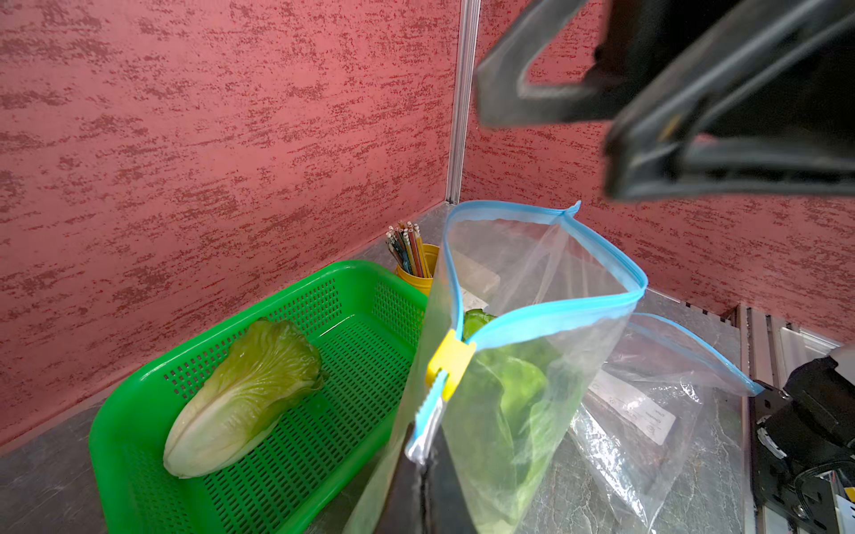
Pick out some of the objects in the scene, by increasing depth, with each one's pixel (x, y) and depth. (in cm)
1. green lettuce: [266, 372]; 36.0 cm
2. green plastic basket: [364, 321]; 54.3 cm

